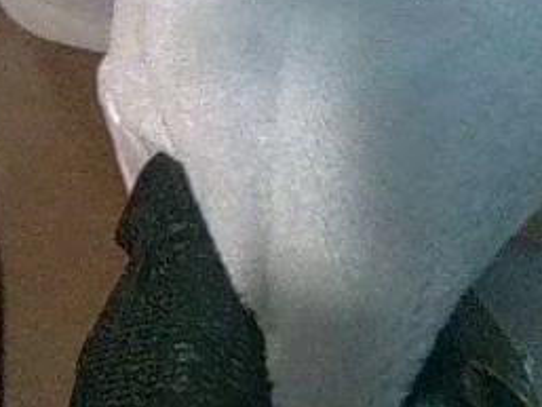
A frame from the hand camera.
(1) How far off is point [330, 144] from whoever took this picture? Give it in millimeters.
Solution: It's roughly 63 mm from the lens.
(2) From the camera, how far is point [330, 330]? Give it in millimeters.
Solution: Roughly 63 mm.
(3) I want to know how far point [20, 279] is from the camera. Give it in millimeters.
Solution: The camera is 608 mm from point [20, 279].
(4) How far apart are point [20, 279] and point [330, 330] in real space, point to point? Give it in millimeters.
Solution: That's roughly 576 mm.
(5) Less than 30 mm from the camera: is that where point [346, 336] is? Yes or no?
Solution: no
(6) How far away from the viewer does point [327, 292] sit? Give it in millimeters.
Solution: Somewhere near 63 mm.
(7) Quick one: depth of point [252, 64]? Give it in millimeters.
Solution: That's 67 mm.
